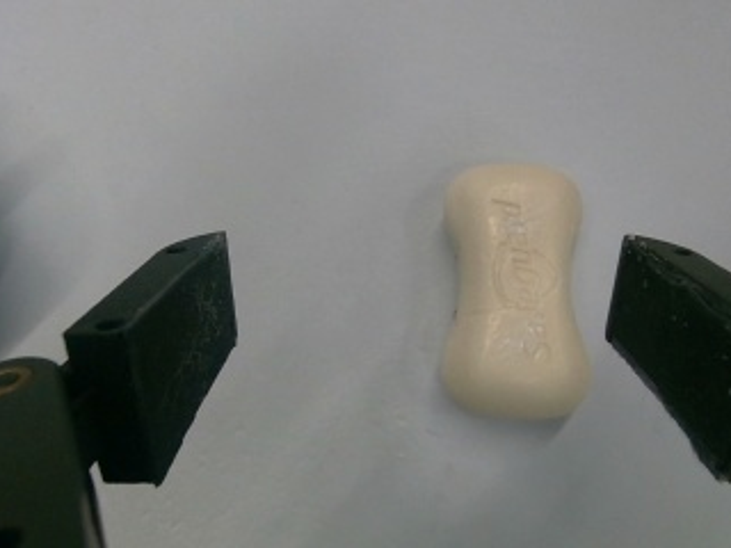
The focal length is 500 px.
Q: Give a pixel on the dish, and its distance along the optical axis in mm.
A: not visible
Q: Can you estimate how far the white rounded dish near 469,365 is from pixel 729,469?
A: can't see any white rounded dish
